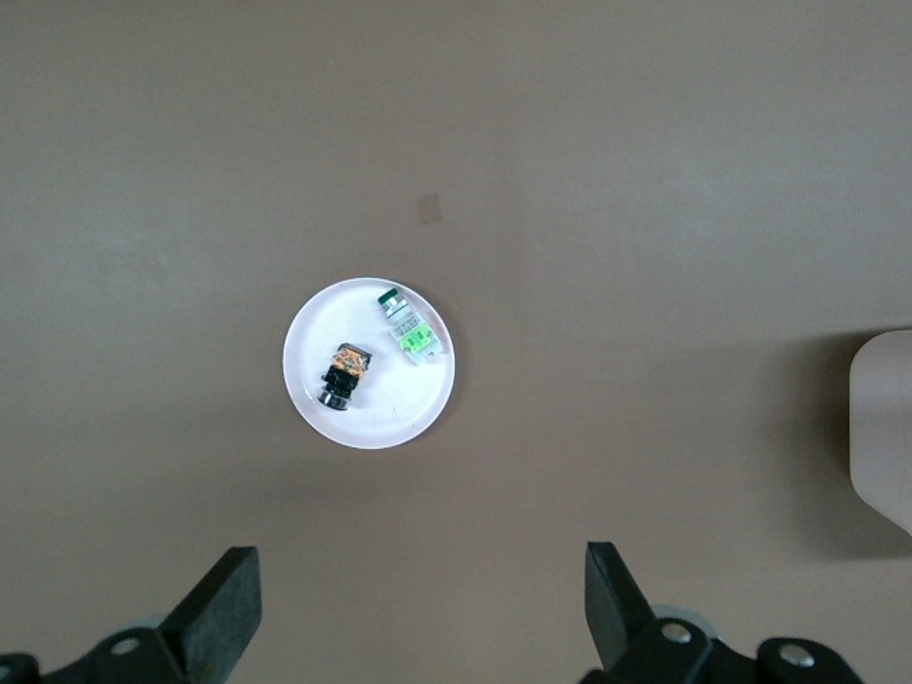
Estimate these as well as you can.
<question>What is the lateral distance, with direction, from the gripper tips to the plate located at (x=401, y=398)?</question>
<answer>5.5 centimeters left.</answer>
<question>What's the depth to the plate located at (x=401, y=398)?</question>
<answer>Approx. 60.7 centimeters.</answer>
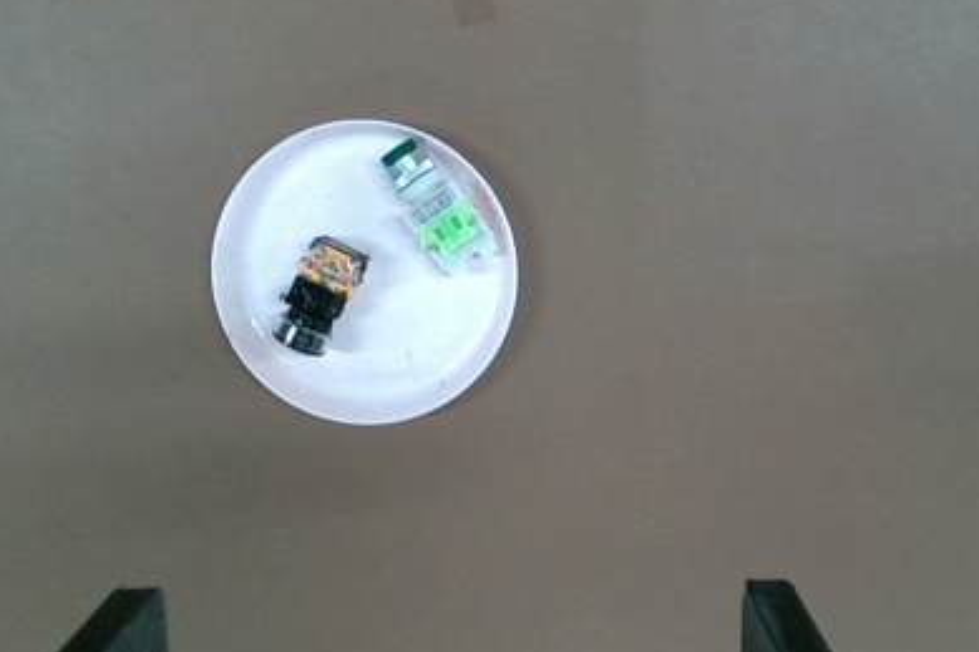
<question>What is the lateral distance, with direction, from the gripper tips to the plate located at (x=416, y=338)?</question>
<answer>5.5 centimeters left.</answer>
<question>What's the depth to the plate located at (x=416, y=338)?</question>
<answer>Approx. 60.3 centimeters.</answer>
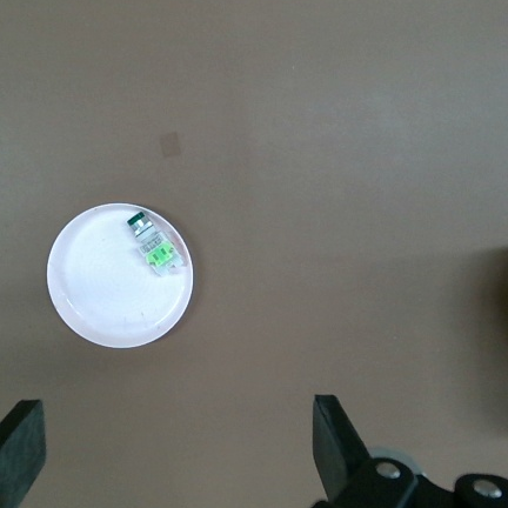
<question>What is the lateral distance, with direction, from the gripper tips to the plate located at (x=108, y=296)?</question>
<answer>12.2 centimeters left.</answer>
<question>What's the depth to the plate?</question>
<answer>Approx. 59.1 centimeters.</answer>
